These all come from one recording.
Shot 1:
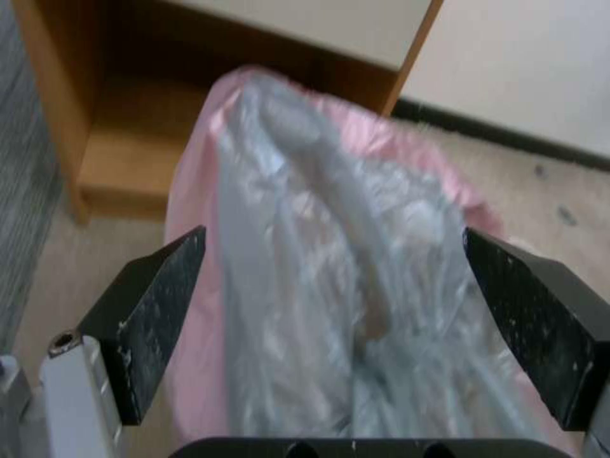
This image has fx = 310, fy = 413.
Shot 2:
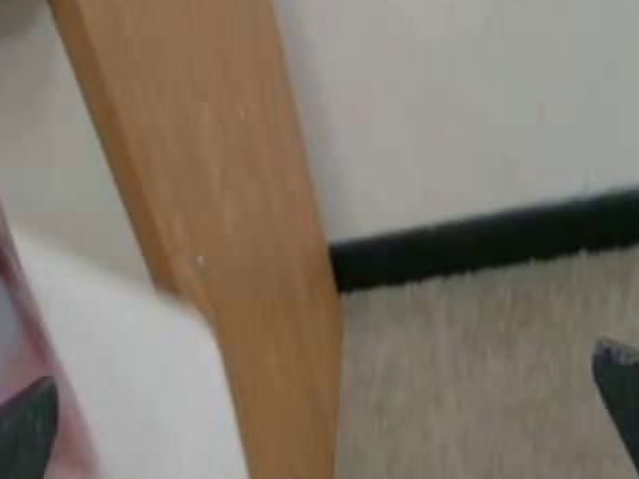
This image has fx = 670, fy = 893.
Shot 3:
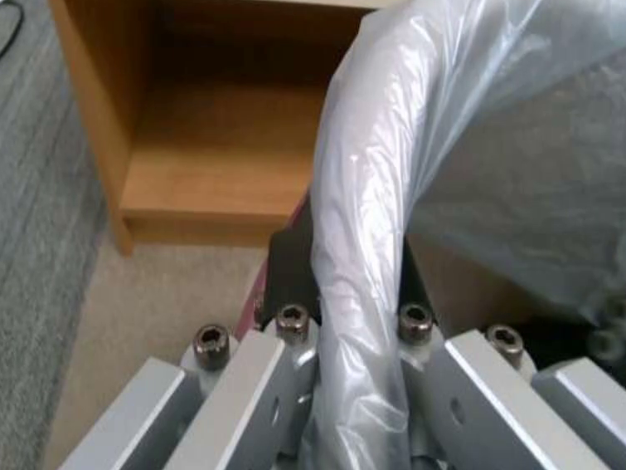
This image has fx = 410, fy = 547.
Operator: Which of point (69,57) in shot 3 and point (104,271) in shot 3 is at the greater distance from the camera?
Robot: Point (104,271) in shot 3.
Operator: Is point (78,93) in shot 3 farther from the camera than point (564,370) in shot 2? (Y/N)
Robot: N.
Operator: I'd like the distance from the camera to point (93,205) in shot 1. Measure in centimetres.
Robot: Roughly 42.8 cm.
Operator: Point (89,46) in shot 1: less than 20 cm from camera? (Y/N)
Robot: N.
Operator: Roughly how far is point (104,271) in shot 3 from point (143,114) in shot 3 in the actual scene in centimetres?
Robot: Roughly 16.6 cm.
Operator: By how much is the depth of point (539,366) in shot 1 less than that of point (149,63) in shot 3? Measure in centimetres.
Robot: 48.1 cm.
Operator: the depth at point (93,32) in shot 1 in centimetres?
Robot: Roughly 42.1 cm.
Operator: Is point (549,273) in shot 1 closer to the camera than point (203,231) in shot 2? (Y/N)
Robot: Y.
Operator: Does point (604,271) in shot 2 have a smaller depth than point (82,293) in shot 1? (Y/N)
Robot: N.
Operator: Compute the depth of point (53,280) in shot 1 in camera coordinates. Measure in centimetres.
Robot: Roughly 39.7 cm.
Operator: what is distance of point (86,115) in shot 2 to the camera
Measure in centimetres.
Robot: Roughly 29.8 cm.
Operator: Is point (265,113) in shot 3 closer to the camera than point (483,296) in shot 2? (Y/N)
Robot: Y.
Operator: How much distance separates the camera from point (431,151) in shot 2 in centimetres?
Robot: Roughly 72.6 cm.
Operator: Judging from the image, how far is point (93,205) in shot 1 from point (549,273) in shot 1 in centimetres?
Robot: Roughly 50.2 cm.
